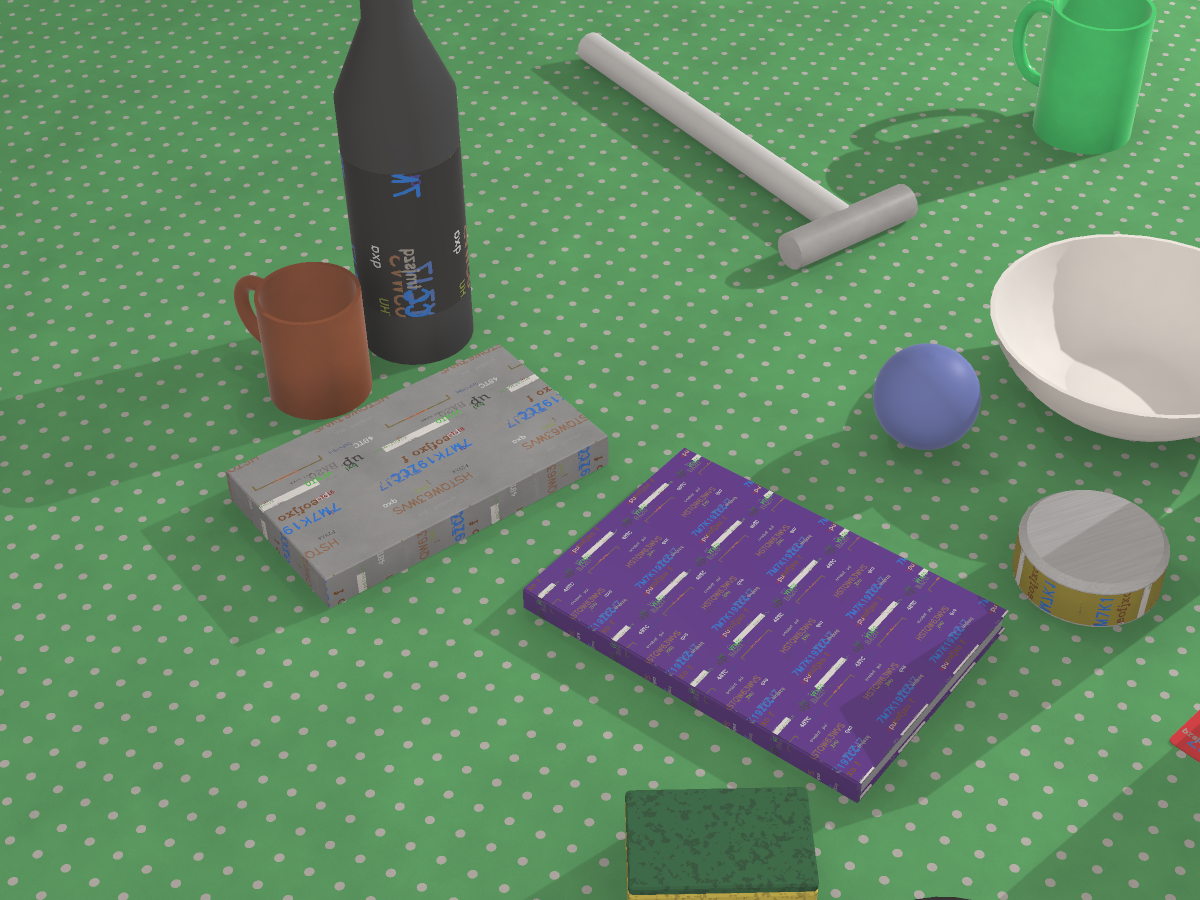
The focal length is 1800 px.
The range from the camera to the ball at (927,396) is 109.4cm.
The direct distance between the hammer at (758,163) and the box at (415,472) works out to 41.6cm.
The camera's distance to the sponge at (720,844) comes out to 87.0cm.
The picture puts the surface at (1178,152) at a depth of 139.7cm.
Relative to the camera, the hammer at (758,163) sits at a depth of 135.2cm.
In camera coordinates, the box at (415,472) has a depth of 109.2cm.
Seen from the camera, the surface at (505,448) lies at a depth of 110.7cm.
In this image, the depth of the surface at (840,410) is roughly 116.9cm.
